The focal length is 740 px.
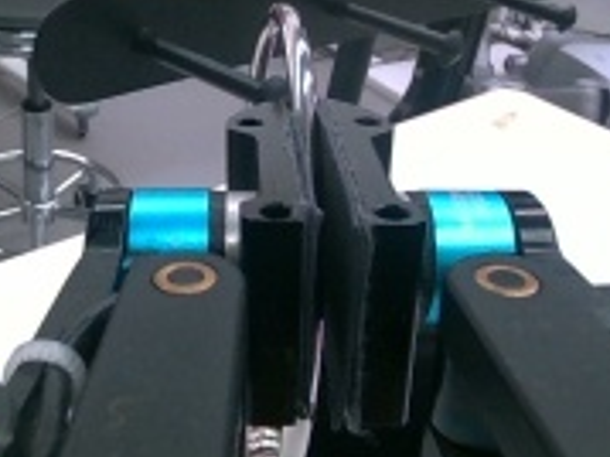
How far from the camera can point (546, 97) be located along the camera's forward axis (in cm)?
192.0

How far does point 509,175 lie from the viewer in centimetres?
53.5

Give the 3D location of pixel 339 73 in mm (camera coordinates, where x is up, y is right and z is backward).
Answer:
(51, 11, -242)

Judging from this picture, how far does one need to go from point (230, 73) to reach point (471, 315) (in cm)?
8.5

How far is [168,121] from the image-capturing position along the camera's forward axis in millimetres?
1836

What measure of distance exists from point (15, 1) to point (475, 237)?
3.329 ft

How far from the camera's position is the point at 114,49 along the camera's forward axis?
0.502ft

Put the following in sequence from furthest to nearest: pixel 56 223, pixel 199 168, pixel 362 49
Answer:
pixel 199 168
pixel 56 223
pixel 362 49

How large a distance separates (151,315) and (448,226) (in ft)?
0.12

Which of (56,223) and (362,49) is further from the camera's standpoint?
(56,223)

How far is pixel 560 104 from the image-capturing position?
188.6 centimetres

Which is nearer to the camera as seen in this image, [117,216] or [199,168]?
[117,216]

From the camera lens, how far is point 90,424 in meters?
0.06

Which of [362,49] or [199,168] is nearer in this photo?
[362,49]

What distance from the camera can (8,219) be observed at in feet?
4.42

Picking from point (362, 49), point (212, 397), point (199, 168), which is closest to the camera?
point (212, 397)

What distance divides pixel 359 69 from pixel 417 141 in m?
0.33

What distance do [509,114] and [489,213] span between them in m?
0.58

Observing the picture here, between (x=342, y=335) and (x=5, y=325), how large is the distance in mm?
295

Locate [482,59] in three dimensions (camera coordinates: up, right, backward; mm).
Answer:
(525, 545, -2305)

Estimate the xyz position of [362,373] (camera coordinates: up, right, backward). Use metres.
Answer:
(-0.016, 0.006, -0.088)

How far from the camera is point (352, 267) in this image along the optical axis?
0.09m

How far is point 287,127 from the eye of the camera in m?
0.11
